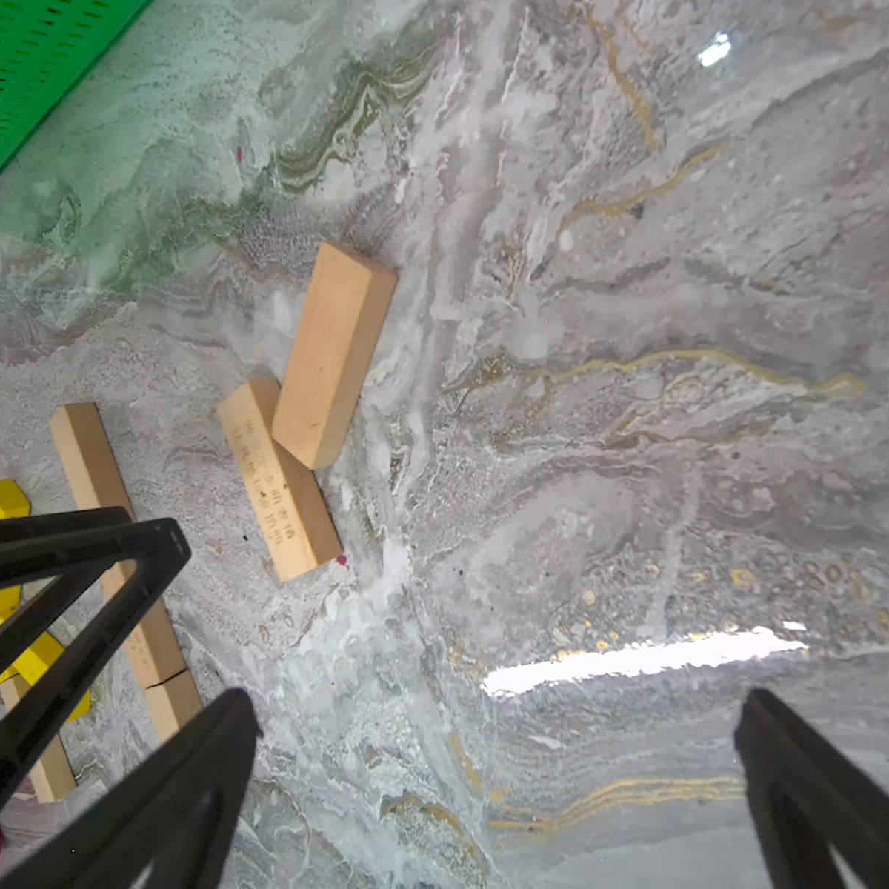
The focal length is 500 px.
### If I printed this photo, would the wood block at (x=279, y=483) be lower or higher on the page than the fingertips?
Higher.

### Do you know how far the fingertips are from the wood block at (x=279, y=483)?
About 137 millimetres.

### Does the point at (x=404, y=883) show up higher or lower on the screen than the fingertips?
Lower.

